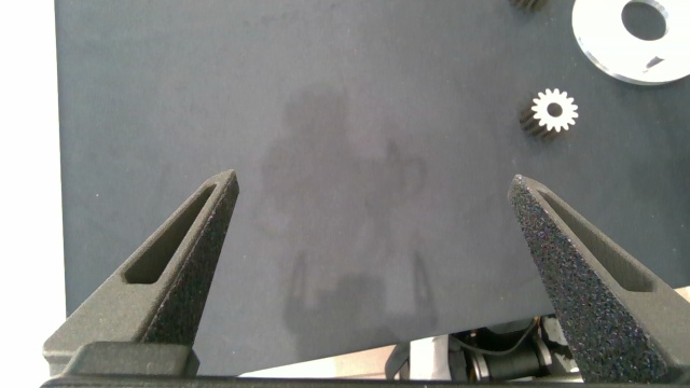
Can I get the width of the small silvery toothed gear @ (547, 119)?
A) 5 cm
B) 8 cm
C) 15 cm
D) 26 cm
A
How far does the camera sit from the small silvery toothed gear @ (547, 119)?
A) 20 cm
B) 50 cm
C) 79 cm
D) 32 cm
D
